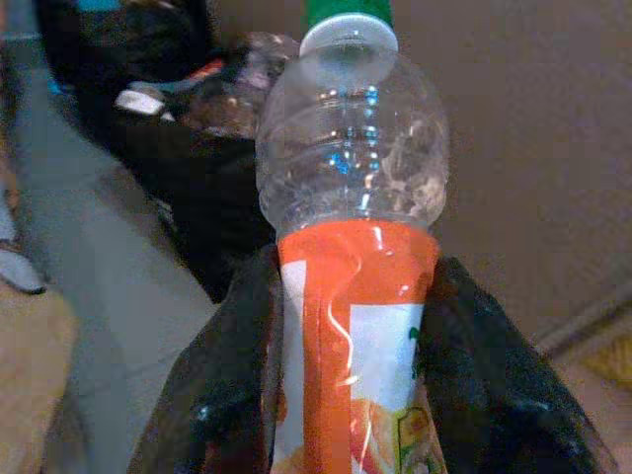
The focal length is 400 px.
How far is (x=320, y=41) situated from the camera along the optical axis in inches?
4.00

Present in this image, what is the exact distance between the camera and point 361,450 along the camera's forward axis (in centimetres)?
7.8

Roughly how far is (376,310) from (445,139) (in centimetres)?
4.9

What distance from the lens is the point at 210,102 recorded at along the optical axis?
2.563ft

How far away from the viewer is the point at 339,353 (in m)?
0.08

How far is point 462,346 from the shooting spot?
70 mm

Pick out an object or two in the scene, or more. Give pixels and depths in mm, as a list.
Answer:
- plastic bottle [351,248]: 83 mm

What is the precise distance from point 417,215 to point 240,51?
2.577ft

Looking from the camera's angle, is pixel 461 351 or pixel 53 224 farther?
pixel 53 224

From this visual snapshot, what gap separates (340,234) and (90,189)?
1081mm

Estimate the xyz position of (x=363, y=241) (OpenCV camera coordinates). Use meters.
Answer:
(0.009, 0.001, 0.083)

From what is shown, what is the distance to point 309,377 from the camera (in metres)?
0.08

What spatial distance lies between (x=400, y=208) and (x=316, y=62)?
40mm

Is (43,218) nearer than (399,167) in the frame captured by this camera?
No

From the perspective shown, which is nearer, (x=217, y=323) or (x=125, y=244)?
(x=217, y=323)

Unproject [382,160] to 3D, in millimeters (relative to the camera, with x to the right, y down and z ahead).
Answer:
(14, -17, 90)

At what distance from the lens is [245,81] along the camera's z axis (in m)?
0.77

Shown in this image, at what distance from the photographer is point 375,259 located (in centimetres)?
8.3
